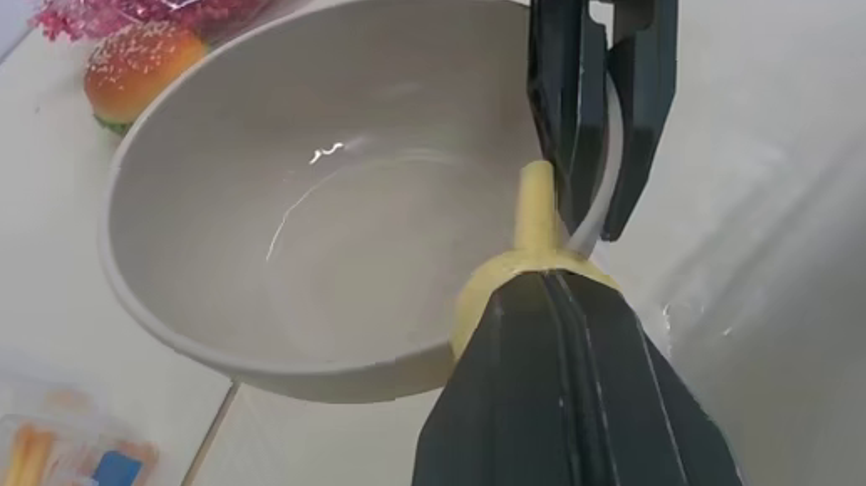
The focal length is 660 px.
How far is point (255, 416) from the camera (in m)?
0.360
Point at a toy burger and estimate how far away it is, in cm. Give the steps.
Pixel: (143, 66)
Opposite edges: (90, 107), (178, 25)
Size in pixels = √((178 − 90)² + (107 − 25)²) = 120 px
Actual size ≈ 8.3 cm
Distance from the camera = focal length × actual size / size in pixels = 660 × 8.3 / 120 = 45.7 cm
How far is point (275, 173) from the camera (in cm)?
21.1
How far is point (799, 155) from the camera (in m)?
0.407
